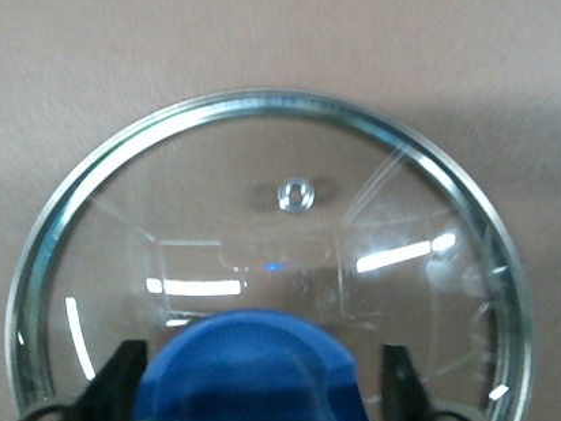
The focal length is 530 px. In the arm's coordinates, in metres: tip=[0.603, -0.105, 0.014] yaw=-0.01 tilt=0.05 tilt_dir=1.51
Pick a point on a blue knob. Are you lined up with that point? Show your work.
Blue knob: at (248, 403)
Where the gripper would land: (263, 385)
Error right in the picture ≈ -0.001 m
Error up in the picture ≈ 0.012 m, after correcting for the viewing angle (in raw pixels, the point is below the landing spot)
Picture right, in the arm's axes = (cos(yaw), sin(yaw)) = (cos(-0.01), sin(-0.01)) = (1.000, -0.010)
Picture up, in the arm's axes = (-sin(yaw), cos(yaw)) = (0.010, 1.000)
Move = error right * picture right + error up * picture up = -0.001 * (1.000, -0.010) + 0.012 * (0.010, 1.000) = (-0.001, 0.012) m
Goal = tip + move = (0.603, -0.105) + (-0.001, 0.012) = (0.602, -0.093) m
Length of the move = sqrt((-0.001)^2 + 0.012^2) = 0.012 m
Lined up (within 0.02 m)? 0.012 < 0.02, so yes
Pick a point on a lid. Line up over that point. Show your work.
Lid: at (302, 206)
Where the gripper would land: (263, 385)
Error right in the picture ≈ 0.013 m
Error up in the picture ≈ 0.055 m
Picture right, in the arm's axes = (cos(yaw), sin(yaw)) = (cos(-0.01), sin(-0.01)) = (1.000, -0.010)
Picture up, in the arm's axes = (-sin(yaw), cos(yaw)) = (0.010, 1.000)
Move = error right * picture right + error up * picture up = 0.013 * (1.000, -0.010) + 0.055 * (0.010, 1.000) = (0.014, 0.055) m
Goal = tip + move = (0.603, -0.105) + (0.014, 0.055) = (0.617, -0.050) m
Length of the move = sqrt(0.014^2 + 0.055^2) = 0.057 m
Lined up already (within 0.02 m)? 0.057 >= 0.02, so no
